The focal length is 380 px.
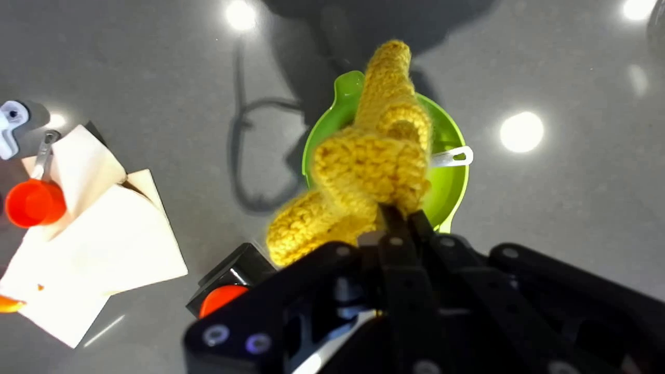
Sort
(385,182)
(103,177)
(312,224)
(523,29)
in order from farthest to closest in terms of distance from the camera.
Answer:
1. (103,177)
2. (523,29)
3. (312,224)
4. (385,182)

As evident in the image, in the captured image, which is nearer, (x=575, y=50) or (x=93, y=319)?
(x=575, y=50)

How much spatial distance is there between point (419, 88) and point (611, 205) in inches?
11.99

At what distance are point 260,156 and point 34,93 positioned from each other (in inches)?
12.25

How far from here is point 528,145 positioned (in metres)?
0.500

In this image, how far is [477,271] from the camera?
104mm

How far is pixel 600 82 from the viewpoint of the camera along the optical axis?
0.481m

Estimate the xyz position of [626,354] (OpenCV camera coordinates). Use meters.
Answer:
(0.072, 0.041, 0.093)

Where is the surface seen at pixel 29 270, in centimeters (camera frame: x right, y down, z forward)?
(-43.5, 11.8, 54.6)

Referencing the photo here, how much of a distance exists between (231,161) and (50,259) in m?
0.300

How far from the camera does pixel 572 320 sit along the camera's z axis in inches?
4.09

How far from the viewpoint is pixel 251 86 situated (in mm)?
499

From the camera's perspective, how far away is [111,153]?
52.4 centimetres

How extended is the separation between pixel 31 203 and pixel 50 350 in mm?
248

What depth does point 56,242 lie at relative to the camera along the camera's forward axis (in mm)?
533

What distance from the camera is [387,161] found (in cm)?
16.5

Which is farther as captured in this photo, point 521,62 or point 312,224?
point 521,62

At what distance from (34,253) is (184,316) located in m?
0.226

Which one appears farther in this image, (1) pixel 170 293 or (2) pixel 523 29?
(1) pixel 170 293

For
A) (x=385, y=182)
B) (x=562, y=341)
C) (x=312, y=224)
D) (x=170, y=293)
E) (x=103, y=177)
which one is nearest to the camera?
(x=562, y=341)

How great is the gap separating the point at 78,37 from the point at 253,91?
23.5 centimetres

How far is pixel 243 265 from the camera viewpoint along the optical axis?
19.65 inches

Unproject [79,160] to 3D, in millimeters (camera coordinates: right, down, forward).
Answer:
(-336, -36, 506)
